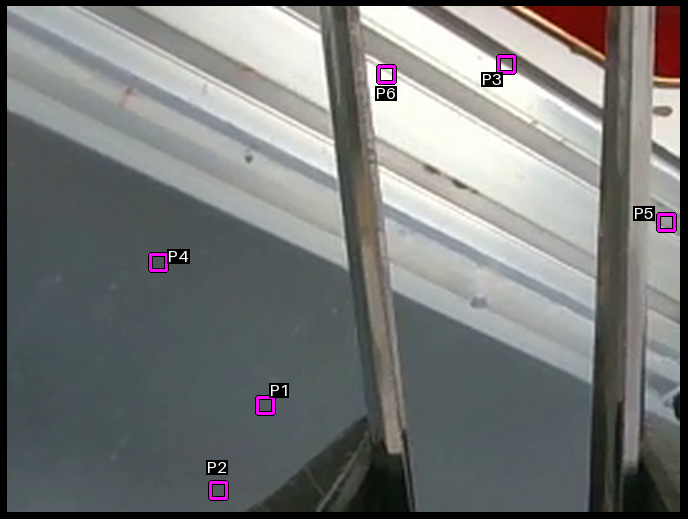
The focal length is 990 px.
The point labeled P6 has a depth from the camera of 259 mm.
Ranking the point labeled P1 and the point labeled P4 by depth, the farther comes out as the point labeled P1.
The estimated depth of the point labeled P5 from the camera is 285 mm.
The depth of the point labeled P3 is 253 mm.
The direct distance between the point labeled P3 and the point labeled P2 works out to 231 mm.
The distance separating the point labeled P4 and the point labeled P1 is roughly 76 mm.
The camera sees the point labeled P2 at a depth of 409 mm.
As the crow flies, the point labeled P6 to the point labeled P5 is 95 mm.
